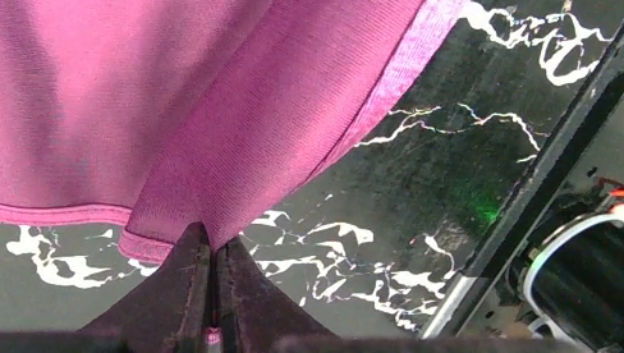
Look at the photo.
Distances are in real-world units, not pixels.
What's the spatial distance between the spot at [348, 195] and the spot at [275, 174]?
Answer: 4.5 inches
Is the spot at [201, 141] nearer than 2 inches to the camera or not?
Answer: no
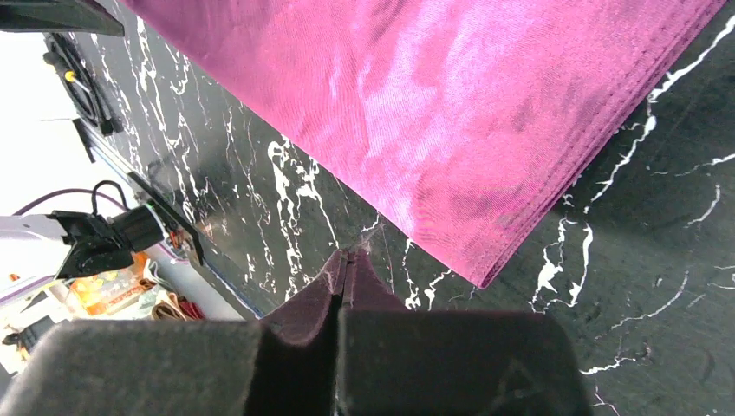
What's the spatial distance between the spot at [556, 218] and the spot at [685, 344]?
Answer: 2.6 inches
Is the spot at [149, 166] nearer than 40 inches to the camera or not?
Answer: yes
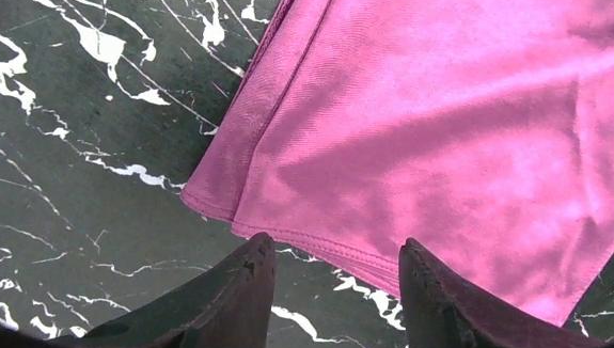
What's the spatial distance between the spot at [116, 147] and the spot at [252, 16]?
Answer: 3.5 inches
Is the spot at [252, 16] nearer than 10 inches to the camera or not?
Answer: yes
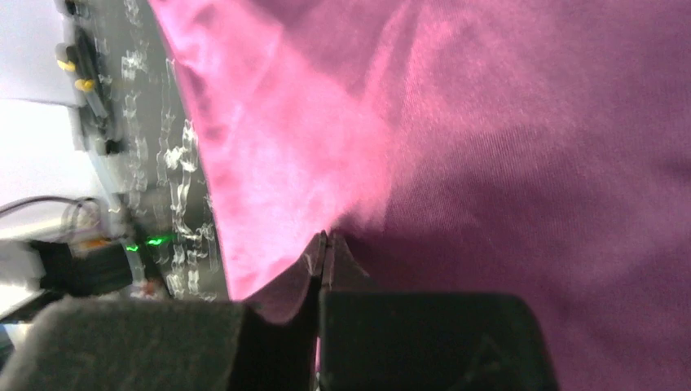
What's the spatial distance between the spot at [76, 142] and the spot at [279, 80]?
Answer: 24.9 inches
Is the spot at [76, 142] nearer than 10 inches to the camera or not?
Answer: no
